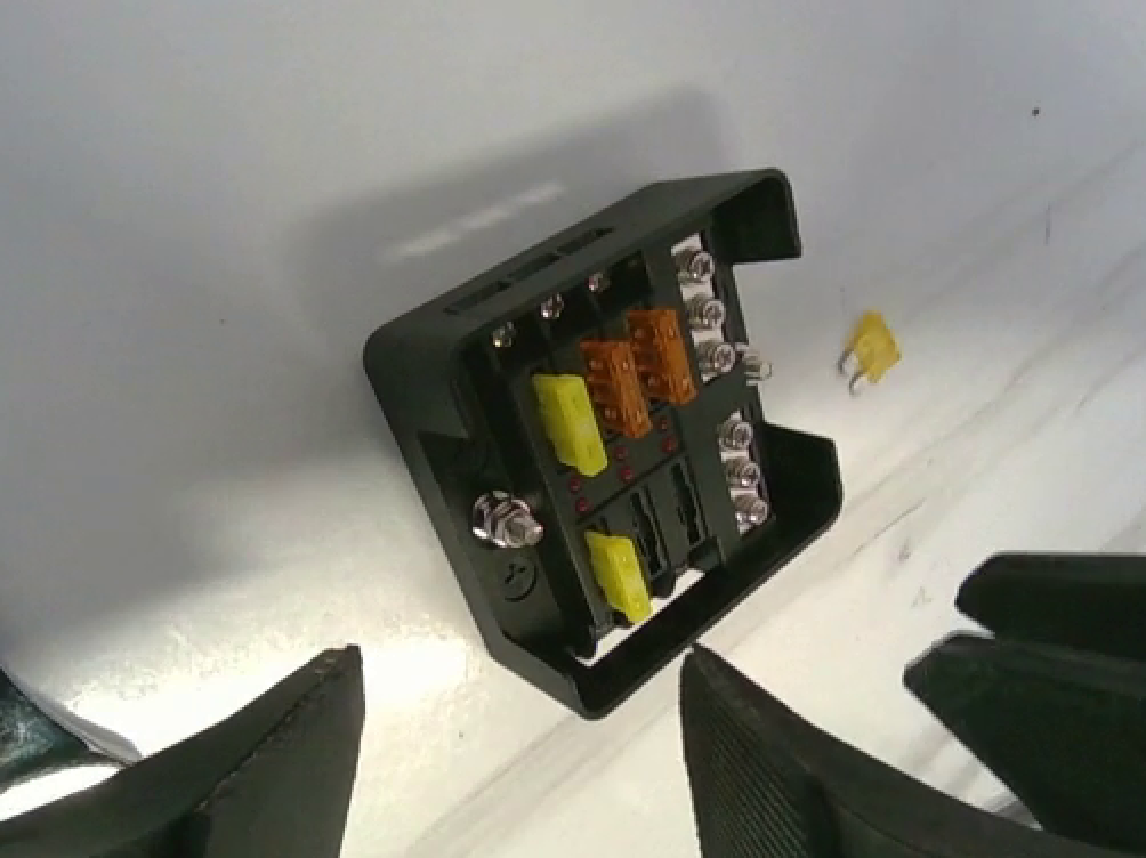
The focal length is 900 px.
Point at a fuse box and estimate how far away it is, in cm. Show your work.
Pixel: (603, 473)
Edges: (557, 235), (725, 612)
Size in the image = sqrt((725 - 557)^2 + (612 - 235)^2) = 413 px
True size: about 8.8 cm
Depth = focal length * true size / size in the image = 900 * 8.8 / 413 = 19.2 cm
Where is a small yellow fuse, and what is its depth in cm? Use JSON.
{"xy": [873, 352], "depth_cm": 25.8}
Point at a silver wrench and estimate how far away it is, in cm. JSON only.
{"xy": [5, 742], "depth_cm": 14.6}
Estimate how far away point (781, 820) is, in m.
0.09
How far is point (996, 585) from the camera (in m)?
0.17
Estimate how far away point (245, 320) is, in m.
0.15
